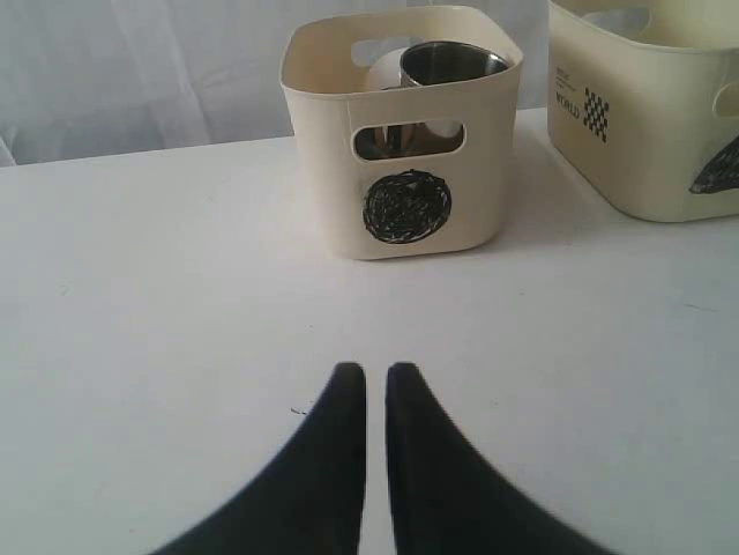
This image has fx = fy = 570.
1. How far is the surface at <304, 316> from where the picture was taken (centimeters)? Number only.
42.7
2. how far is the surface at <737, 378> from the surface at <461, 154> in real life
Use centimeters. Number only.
21.9
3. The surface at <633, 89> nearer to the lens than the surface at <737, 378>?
no
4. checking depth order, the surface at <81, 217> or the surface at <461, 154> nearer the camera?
surface at <461, 154>
